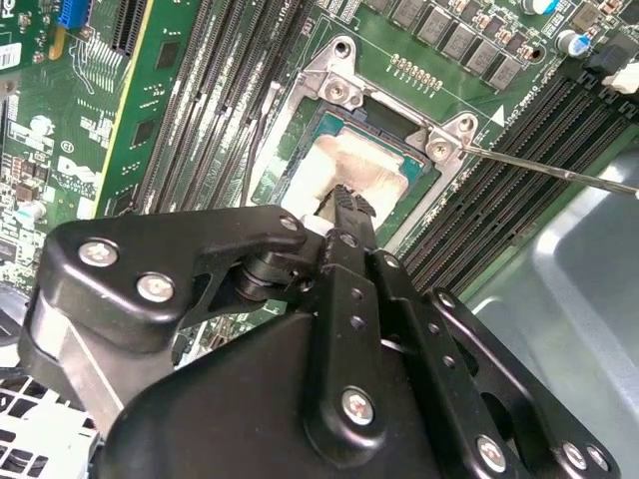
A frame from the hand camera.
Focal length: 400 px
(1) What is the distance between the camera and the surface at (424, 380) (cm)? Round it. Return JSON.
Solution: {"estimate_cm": 8}
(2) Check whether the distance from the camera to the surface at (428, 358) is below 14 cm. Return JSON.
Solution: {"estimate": true}
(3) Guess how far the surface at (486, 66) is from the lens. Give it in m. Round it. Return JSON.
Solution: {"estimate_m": 0.14}
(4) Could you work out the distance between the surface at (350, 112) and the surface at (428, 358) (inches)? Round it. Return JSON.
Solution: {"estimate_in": 4}
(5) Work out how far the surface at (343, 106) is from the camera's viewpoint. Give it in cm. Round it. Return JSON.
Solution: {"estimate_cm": 15}
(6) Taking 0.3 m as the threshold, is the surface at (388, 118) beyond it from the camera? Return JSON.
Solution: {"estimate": false}
